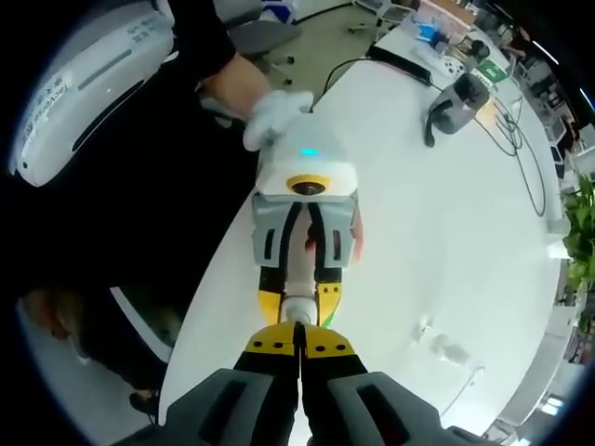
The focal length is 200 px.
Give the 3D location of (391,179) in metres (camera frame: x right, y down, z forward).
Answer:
(0.122, -0.071, 0.259)

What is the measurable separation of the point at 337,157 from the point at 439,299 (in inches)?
10.92

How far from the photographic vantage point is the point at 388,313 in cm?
23.7

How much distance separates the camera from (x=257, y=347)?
81 millimetres

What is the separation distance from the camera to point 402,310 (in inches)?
9.39

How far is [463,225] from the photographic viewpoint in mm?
260

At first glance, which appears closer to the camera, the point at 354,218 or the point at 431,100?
the point at 354,218

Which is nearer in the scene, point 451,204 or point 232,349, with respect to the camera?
point 232,349

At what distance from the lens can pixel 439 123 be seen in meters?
0.266

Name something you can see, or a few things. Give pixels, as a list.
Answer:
- plant (582,232)

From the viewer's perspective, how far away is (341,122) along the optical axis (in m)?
0.265

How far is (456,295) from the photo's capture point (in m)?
0.245

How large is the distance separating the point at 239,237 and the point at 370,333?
0.214m

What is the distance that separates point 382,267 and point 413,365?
18.6cm

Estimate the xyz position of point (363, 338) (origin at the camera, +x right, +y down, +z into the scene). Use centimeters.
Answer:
(7.7, 14.9, 23.1)

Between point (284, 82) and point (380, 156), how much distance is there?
138.8cm

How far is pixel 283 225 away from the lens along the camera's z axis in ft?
0.555

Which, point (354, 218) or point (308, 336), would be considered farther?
point (354, 218)
